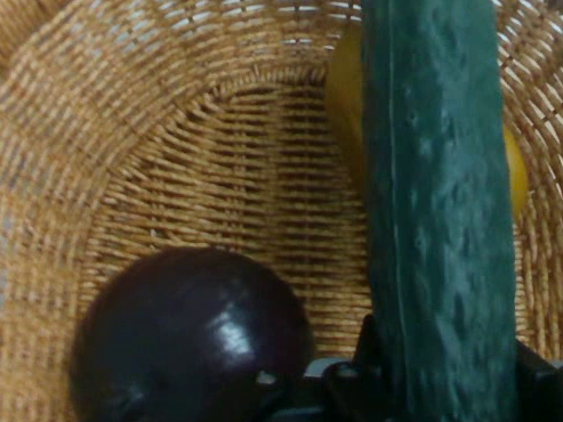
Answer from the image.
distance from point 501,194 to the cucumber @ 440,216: 1.6 cm
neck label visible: false
